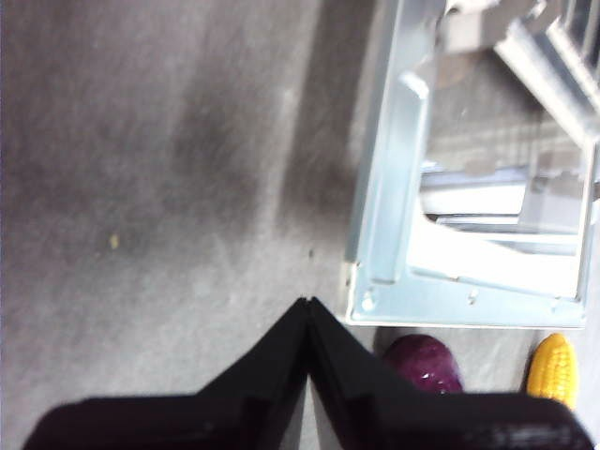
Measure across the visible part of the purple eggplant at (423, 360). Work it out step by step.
True size ≈ 4.3 cm
Endpoints: (393, 341), (463, 387)
Size in pixels = √((463 − 393)² + (387 − 341)²) = 84 px
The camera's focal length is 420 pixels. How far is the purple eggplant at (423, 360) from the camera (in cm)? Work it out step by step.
Depth = focal length × true size / size in pixels = 420 × 4.3 / 84 = 21.5 cm
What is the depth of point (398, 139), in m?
0.14
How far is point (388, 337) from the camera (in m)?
0.23
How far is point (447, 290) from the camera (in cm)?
17.6
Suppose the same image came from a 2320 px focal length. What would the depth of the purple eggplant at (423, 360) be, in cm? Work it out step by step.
Depth = focal length × true size / size in pixels = 2320 × 4.3 / 84 = 118.8 cm
